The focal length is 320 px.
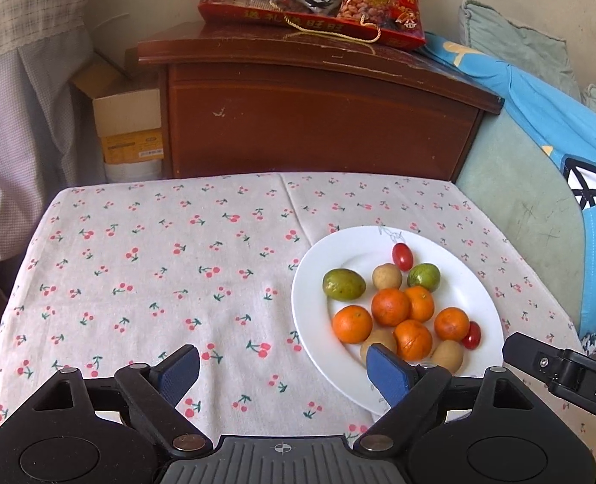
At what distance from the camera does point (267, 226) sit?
327mm

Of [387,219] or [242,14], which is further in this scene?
[242,14]

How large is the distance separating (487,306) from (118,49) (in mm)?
853

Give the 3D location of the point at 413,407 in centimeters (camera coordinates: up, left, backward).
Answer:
(-4.1, -3.0, -7.0)

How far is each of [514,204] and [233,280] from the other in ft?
1.280

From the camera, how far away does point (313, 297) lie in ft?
0.837

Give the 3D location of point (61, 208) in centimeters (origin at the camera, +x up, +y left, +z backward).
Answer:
(4.6, 27.3, -29.7)

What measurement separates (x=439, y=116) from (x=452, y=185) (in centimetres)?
12.1

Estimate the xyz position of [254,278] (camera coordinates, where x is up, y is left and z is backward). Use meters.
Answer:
(-0.032, 0.038, -0.276)

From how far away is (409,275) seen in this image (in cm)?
28.7

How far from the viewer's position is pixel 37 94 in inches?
12.41

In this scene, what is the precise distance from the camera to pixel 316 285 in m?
0.265

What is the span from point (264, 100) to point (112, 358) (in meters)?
0.318

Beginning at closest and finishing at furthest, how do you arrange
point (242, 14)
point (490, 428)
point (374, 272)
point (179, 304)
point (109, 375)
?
point (490, 428)
point (109, 375)
point (179, 304)
point (374, 272)
point (242, 14)

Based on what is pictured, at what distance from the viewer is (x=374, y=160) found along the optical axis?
0.443 m

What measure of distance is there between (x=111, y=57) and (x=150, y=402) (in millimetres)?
812

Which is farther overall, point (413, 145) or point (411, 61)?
point (413, 145)

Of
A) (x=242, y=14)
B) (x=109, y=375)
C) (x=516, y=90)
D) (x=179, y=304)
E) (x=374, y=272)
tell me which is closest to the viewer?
(x=109, y=375)

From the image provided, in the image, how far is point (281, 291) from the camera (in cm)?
26.5

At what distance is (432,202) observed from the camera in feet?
1.381

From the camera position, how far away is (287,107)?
36.9 cm

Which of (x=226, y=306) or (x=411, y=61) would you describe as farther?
(x=411, y=61)

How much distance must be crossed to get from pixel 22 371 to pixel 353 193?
398 mm
